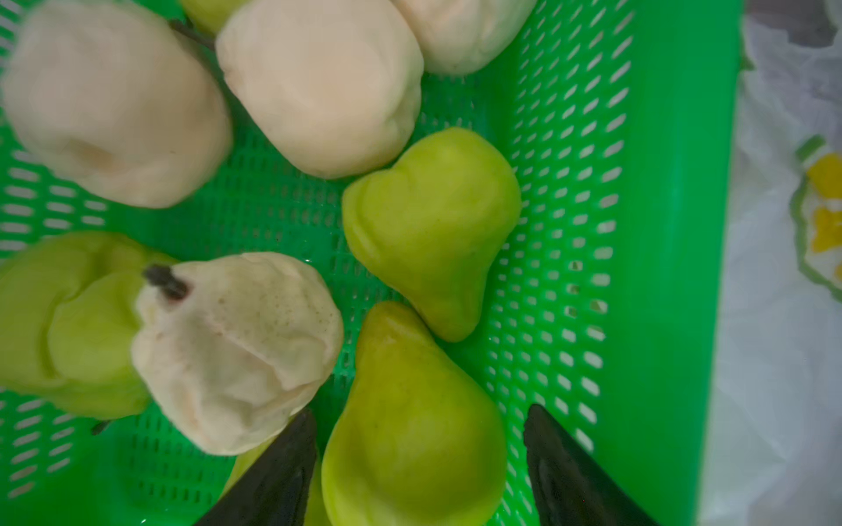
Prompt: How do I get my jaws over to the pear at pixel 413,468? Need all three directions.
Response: 0.2cm to the left / 0.7cm down / 0.9cm back

